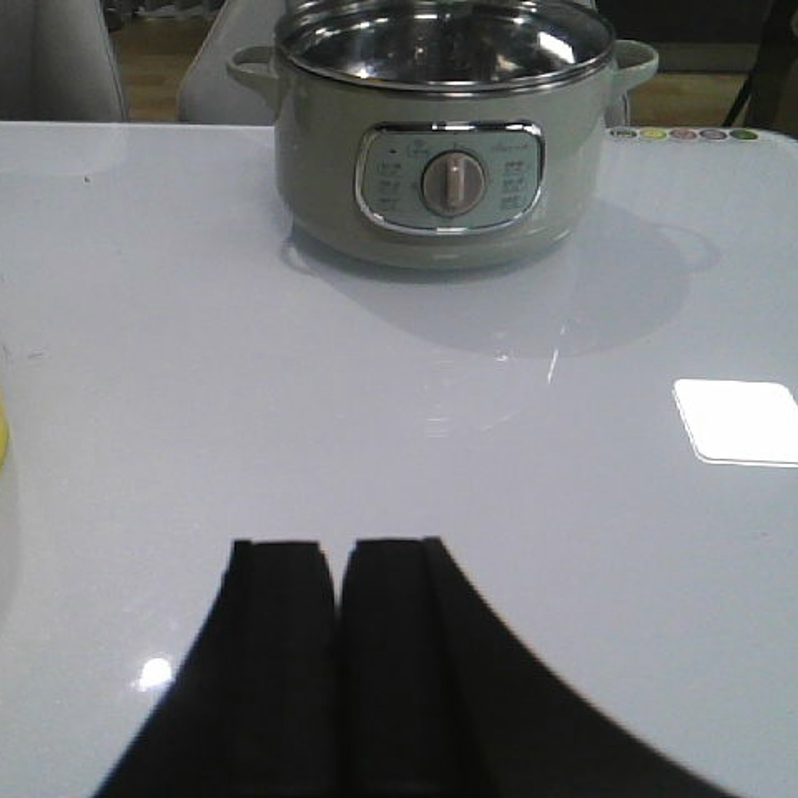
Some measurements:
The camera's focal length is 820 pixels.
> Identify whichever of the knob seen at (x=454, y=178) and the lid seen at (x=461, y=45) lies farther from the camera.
The lid
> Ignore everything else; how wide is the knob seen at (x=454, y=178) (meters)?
0.039 m
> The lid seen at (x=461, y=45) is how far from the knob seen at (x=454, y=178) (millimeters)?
194 mm
